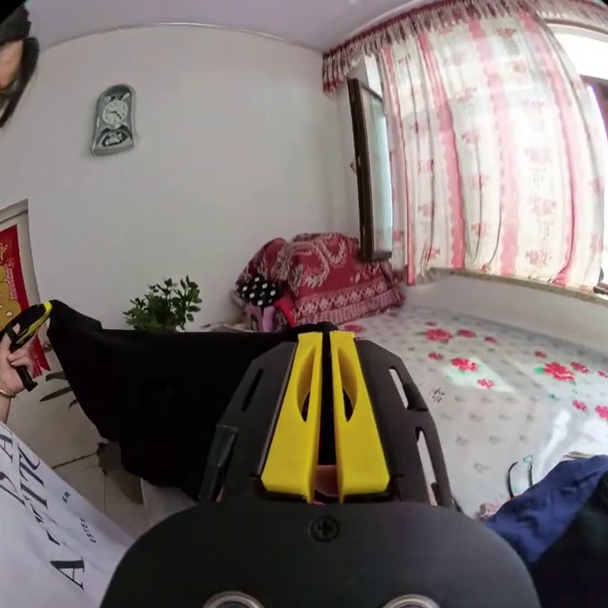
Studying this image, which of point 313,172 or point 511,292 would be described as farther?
point 313,172

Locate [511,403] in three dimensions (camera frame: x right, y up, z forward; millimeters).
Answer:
(1158, -508, 985)

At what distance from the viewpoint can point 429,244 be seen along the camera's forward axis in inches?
82.88

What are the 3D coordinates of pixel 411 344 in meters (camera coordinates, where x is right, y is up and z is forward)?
(0.804, -0.285, 1.701)

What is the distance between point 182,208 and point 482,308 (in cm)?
267.4

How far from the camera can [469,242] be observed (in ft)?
6.01

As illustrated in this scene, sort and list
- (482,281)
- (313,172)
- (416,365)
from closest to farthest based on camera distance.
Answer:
(416,365), (482,281), (313,172)

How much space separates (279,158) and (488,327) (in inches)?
95.17

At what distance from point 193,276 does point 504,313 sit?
8.847ft

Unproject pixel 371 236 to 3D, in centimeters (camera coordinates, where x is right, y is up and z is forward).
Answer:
(58.4, 60.2, 208.5)

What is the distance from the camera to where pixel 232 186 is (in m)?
1.95

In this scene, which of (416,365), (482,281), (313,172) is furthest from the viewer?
(313,172)

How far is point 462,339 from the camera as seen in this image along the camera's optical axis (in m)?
1.67

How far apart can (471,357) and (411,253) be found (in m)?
1.15

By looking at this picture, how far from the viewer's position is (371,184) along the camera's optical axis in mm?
2013

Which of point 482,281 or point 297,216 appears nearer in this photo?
point 482,281

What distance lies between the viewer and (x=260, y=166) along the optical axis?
2.02 m

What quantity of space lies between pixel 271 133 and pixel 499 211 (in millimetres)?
2060

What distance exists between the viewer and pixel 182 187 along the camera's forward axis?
1.72 metres

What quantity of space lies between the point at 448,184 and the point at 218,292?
87.86 inches

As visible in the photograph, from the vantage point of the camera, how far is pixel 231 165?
6.190ft

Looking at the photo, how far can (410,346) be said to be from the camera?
5.505ft
